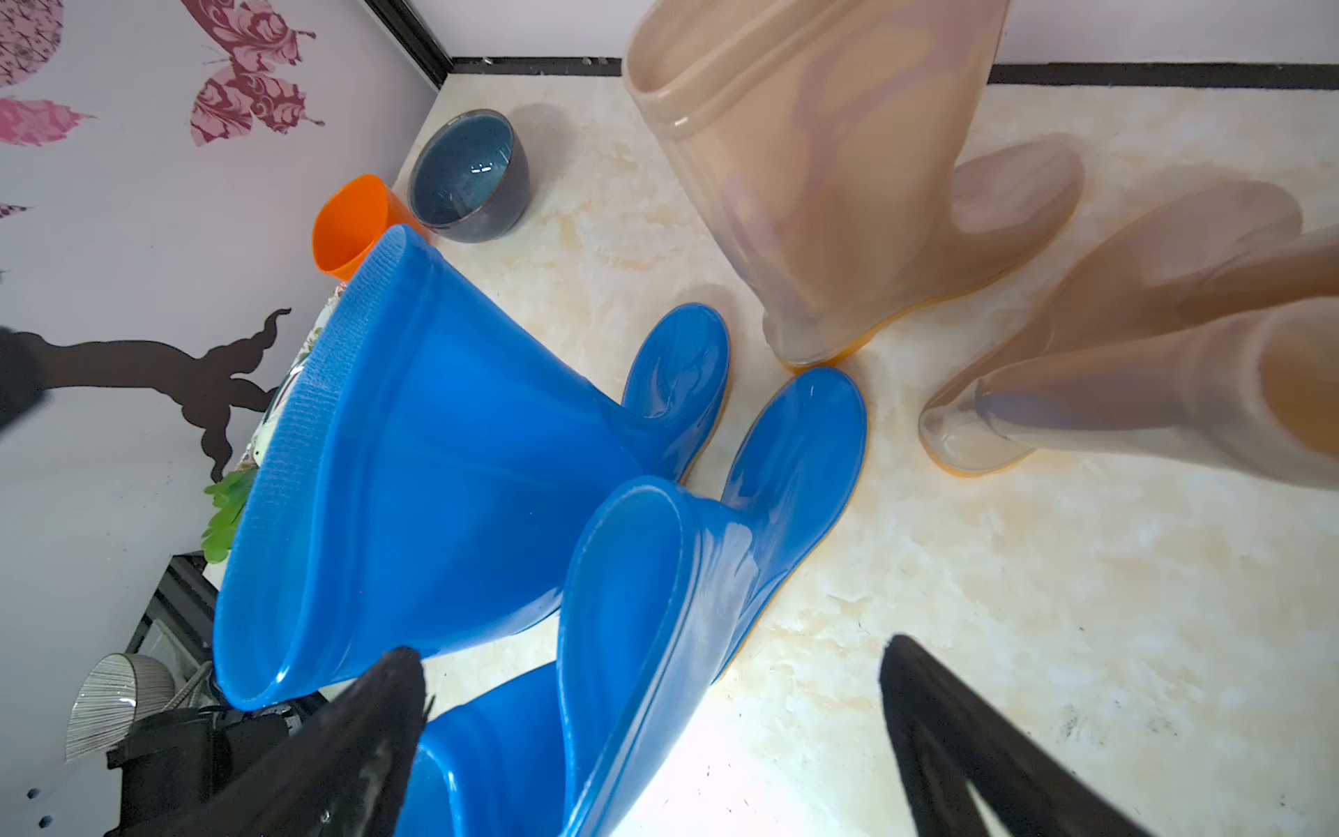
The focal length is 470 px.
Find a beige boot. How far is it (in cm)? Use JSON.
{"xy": [806, 106], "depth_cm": 18.4}
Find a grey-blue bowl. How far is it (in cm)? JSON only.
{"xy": [471, 169], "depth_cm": 55.8}
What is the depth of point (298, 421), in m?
0.190
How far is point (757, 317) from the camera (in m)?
0.416
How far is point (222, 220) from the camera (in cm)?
56.1
